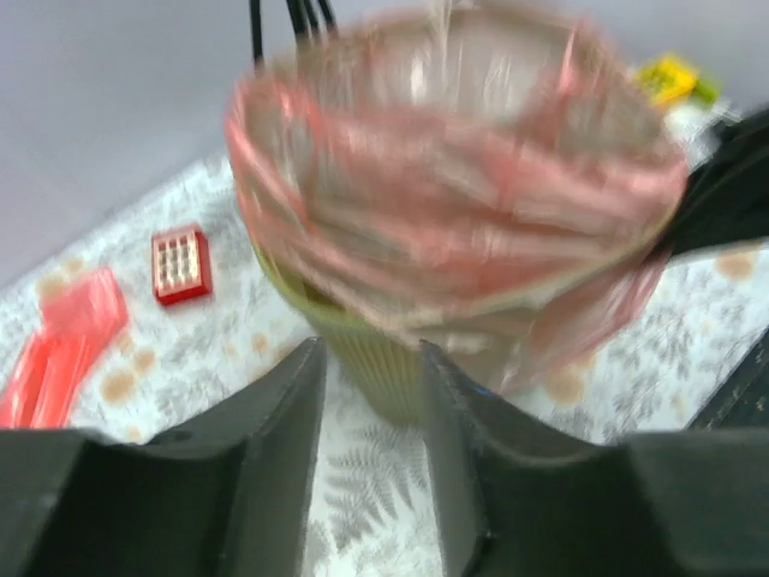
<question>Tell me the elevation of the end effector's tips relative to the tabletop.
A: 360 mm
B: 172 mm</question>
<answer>A</answer>
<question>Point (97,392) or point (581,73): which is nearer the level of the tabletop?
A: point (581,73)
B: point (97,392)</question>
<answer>B</answer>
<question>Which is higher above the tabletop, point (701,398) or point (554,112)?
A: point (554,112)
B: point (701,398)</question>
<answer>A</answer>
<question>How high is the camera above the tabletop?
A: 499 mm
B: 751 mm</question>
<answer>A</answer>
